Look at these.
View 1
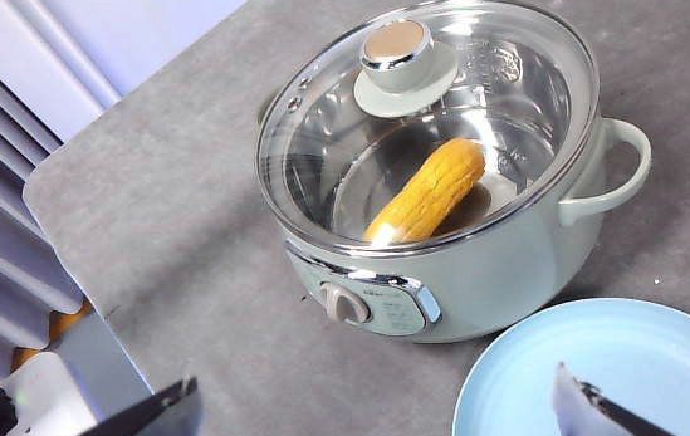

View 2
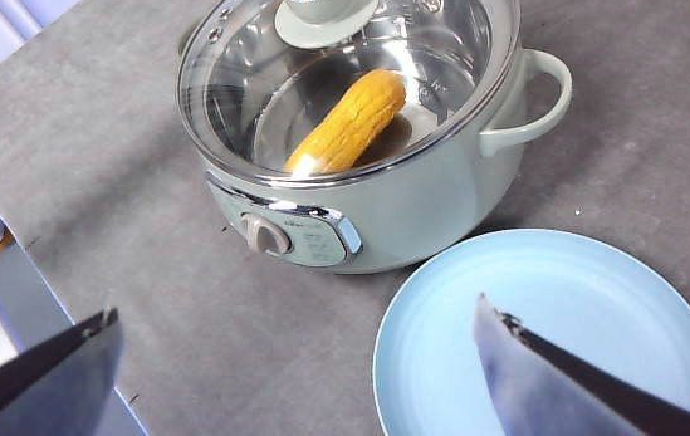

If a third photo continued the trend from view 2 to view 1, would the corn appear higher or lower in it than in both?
lower
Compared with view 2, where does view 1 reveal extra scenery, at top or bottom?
top
